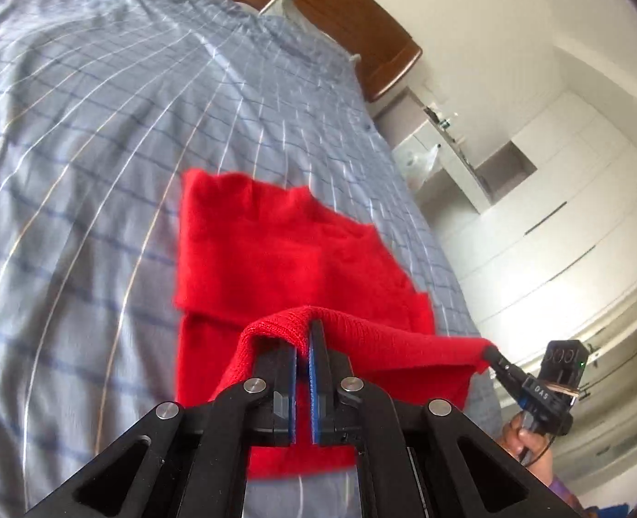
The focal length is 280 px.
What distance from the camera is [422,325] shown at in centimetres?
39.5

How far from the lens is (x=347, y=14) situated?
1176mm

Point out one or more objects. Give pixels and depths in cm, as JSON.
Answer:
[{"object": "blue checked bed", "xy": [74, 134], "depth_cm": 17.4}, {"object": "red sweater", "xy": [276, 254], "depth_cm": 28.0}]

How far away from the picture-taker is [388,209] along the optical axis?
0.616 metres

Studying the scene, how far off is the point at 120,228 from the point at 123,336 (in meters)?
0.088

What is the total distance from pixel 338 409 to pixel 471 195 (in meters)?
2.406

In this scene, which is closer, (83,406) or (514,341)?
(83,406)

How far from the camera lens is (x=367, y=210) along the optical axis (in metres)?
0.521

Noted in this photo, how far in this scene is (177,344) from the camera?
17.0cm

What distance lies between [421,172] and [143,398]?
1927mm

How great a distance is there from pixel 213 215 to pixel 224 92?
0.314 m

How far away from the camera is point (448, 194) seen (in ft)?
8.347

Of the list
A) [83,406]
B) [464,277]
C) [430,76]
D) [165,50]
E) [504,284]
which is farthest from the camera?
[464,277]

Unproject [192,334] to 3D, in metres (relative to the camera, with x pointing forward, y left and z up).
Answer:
(0.176, 0.085, -0.052)

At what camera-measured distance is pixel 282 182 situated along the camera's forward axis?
0.377m

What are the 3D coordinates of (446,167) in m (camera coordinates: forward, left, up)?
(1.798, -0.921, 0.643)

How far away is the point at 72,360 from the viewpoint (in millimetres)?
112
